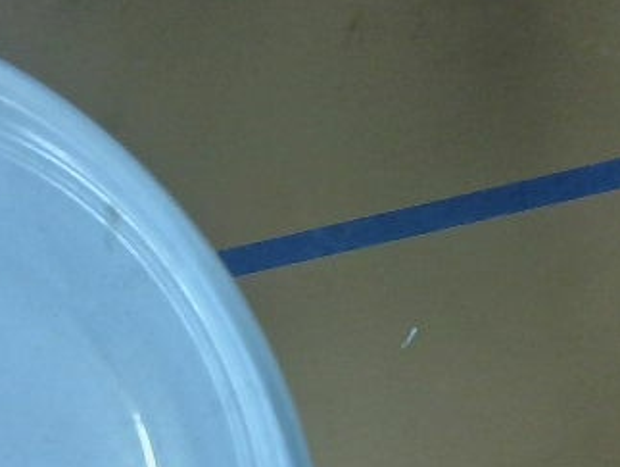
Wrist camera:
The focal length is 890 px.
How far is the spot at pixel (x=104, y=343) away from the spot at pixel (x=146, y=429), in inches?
0.9
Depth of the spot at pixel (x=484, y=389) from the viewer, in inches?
12.1
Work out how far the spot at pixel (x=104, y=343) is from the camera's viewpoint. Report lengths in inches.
8.1
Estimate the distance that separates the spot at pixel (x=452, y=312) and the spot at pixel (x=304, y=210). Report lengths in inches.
2.4
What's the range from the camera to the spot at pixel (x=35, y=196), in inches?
7.7
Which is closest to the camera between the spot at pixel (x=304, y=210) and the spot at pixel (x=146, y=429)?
spot at pixel (x=146, y=429)
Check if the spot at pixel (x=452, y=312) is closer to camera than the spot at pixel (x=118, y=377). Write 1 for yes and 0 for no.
0
